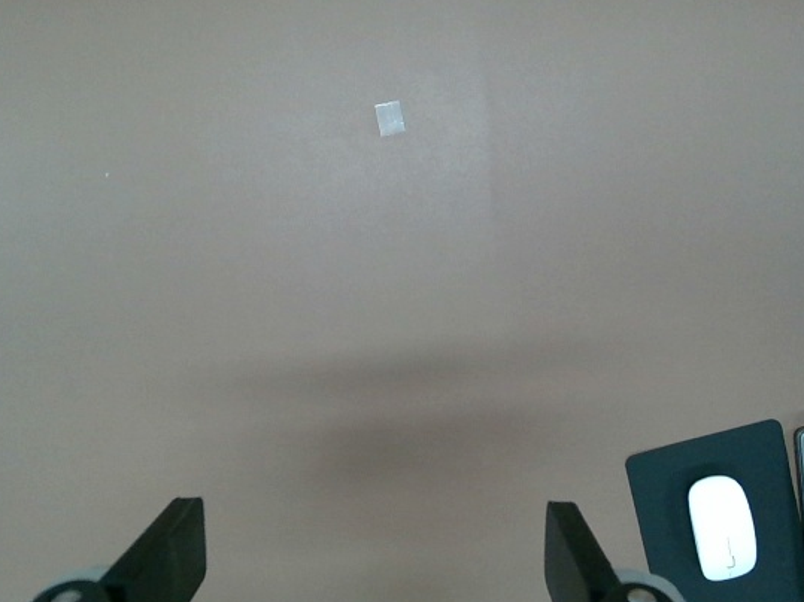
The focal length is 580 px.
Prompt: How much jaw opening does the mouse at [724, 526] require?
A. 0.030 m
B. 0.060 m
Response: B.

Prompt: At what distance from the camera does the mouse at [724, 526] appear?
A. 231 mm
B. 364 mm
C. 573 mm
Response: C.

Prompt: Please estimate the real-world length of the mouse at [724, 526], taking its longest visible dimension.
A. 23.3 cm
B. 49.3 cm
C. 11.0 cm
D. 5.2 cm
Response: C.

